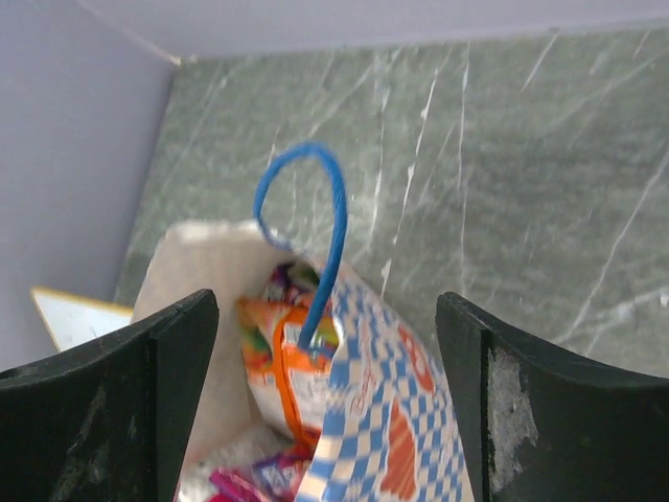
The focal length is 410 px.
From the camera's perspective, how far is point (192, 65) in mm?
728

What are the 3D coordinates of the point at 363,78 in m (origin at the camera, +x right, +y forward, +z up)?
(0.028, 0.543, 0.224)

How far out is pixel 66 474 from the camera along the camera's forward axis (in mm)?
70

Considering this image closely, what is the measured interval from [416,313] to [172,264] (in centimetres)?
27.6

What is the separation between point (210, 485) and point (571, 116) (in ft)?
1.557

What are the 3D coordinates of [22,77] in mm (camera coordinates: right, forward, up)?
(-463, 589, 246)

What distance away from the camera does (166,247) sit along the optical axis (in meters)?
0.260

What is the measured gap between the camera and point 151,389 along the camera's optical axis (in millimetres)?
98

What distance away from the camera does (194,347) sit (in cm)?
12.7

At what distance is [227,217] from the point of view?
0.624 meters

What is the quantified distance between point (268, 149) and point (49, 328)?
438 millimetres

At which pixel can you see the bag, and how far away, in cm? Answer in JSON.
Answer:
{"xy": [402, 418], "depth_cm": 25.0}

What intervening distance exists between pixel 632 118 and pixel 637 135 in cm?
1.7

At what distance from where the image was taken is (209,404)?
379 millimetres

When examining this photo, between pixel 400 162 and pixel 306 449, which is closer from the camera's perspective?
pixel 306 449

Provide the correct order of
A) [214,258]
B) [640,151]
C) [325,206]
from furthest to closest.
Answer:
1. [325,206]
2. [640,151]
3. [214,258]

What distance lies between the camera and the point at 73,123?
65.5cm

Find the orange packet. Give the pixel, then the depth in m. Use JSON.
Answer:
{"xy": [287, 377], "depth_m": 0.368}

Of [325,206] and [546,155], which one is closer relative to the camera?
[546,155]
